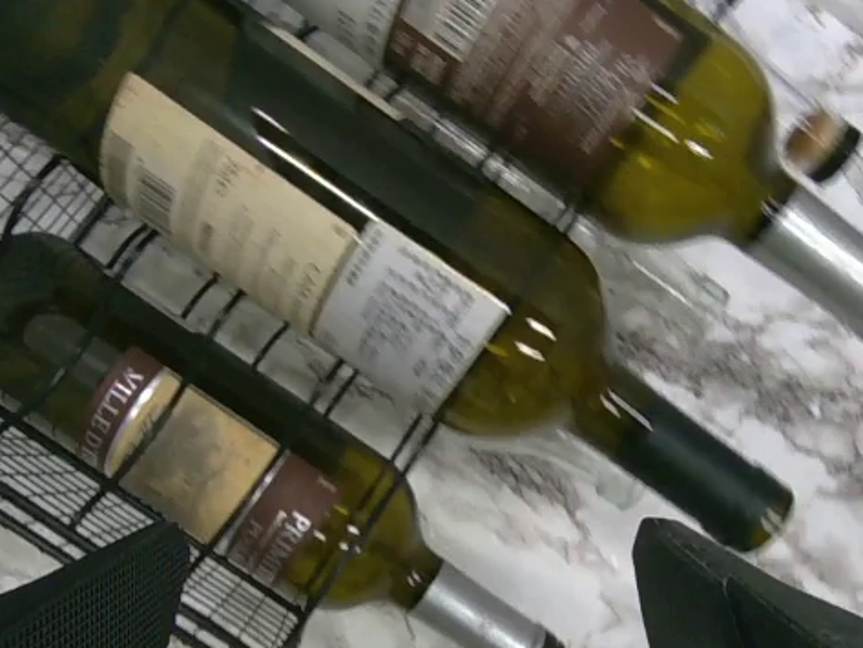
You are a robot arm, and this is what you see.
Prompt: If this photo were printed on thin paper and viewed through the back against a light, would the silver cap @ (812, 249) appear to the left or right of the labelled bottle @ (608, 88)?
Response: Left

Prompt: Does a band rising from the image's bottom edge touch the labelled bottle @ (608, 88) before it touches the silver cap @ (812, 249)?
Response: No

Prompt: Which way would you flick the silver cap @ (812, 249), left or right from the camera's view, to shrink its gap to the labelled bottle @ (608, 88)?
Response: Left

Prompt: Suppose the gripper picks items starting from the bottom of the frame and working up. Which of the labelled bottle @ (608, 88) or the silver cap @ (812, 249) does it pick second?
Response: The labelled bottle

